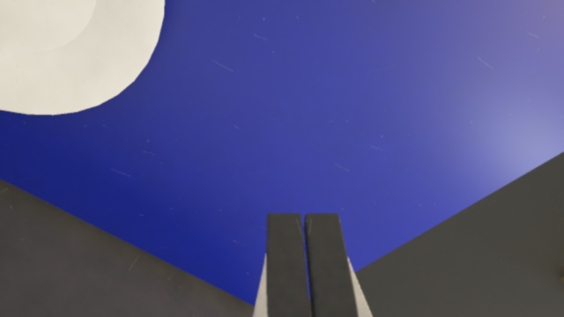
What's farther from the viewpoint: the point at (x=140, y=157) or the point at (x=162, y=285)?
the point at (x=162, y=285)
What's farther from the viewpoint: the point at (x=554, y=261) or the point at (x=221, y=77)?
the point at (x=554, y=261)
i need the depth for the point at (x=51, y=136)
~37.8 cm
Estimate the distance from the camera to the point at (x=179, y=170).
~41.1 cm
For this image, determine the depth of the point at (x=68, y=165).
~40.0 cm
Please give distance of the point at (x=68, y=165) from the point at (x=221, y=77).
~19.7 cm
